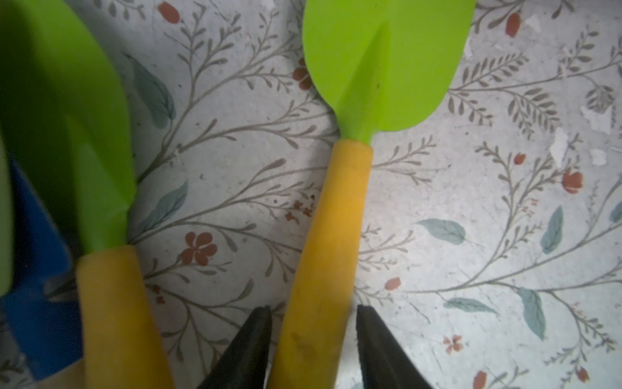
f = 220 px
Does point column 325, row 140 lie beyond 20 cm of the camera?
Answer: No.
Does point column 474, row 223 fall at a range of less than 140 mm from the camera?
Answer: Yes.
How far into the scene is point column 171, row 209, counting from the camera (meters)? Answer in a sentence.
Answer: Measured from the camera, point column 171, row 209 is 0.094 m away.
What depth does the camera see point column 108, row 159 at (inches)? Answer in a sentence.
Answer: Relative to the camera, point column 108, row 159 sits at a depth of 3.2 in.
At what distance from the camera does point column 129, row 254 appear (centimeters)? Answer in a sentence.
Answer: From where the picture was taken, point column 129, row 254 is about 8.3 cm away.
